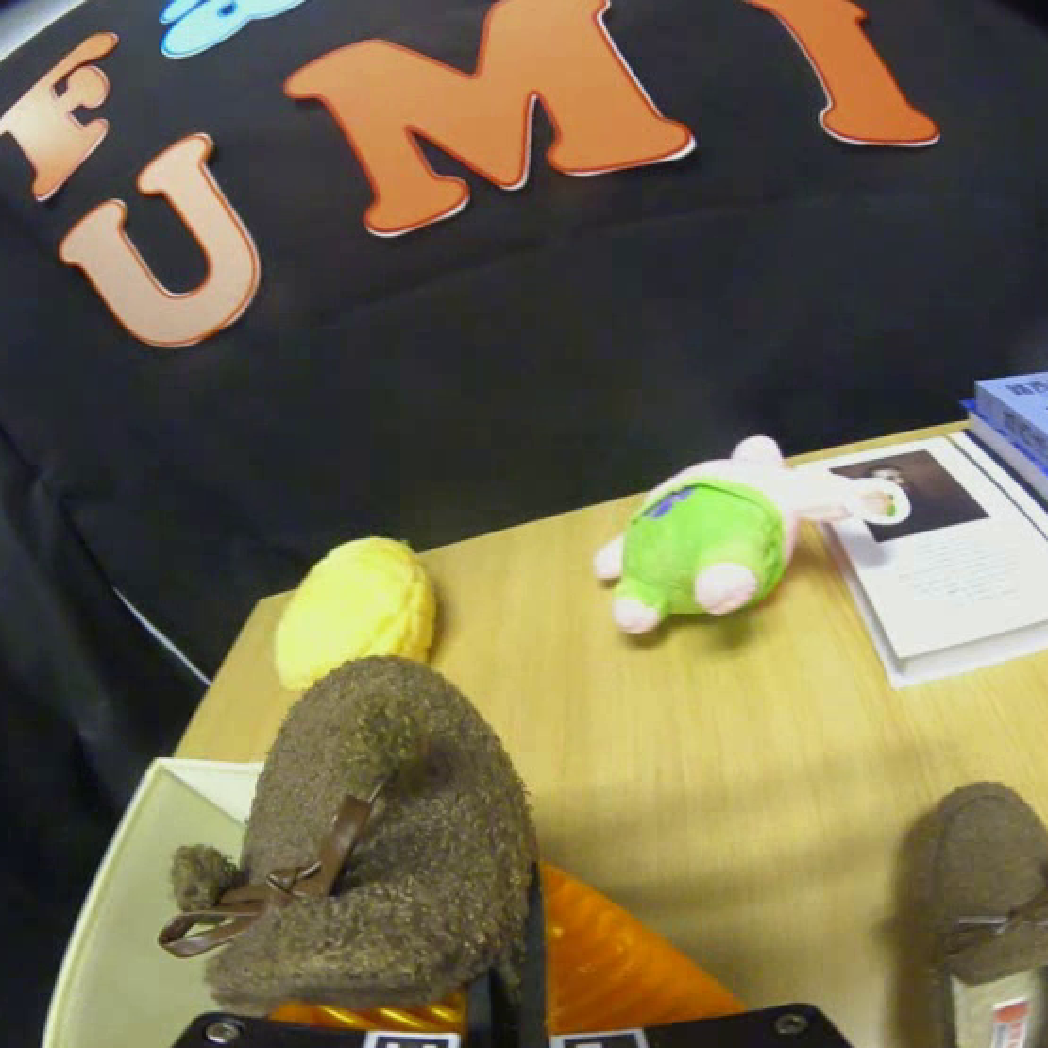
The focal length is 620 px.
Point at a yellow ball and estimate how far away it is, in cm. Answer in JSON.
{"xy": [355, 608], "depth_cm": 50.8}
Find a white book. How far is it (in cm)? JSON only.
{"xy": [954, 557], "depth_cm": 36.1}
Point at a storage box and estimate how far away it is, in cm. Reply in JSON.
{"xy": [114, 963], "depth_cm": 21.0}
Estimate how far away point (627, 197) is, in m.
0.473
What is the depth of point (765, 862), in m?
0.298
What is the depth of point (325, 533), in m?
0.834
